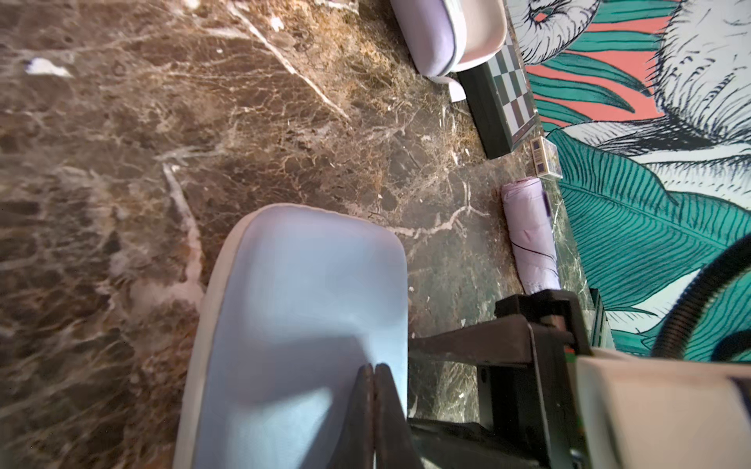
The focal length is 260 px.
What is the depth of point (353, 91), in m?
0.183
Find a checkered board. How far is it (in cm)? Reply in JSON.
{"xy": [503, 101], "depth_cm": 30.4}
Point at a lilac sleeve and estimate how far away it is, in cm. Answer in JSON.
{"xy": [439, 36], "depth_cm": 18.4}
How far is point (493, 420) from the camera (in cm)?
14.8
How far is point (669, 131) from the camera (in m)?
0.473
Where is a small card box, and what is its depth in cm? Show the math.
Position in the image: (546, 162)
Edges: (540, 136), (550, 179)
Size in the image = sqrt((550 - 540)**2 + (179 - 136)**2) = 44 px
Real size ~ 6.9 cm
Depth = focal length * real size / size in the image = 260 * 6.9 / 44 = 40.8 cm
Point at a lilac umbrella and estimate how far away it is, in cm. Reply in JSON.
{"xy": [527, 236], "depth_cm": 30.1}
